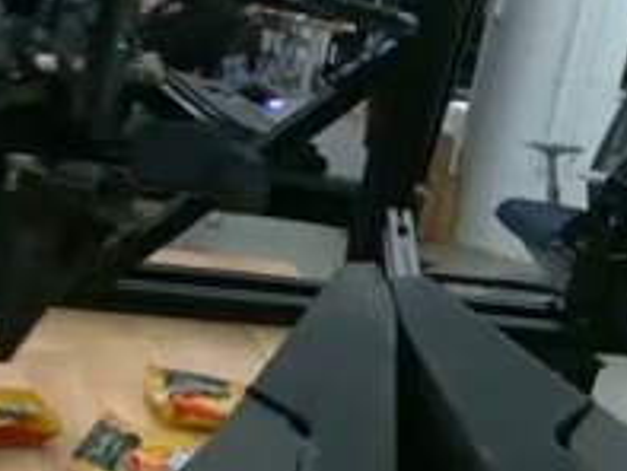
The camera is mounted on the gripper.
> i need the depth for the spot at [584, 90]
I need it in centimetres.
347.1 centimetres
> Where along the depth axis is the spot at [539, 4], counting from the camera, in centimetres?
342.8 centimetres
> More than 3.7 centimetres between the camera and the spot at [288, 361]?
Yes
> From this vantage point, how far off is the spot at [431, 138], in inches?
32.5 inches
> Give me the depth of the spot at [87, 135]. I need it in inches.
16.0 inches
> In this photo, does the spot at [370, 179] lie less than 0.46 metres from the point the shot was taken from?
No
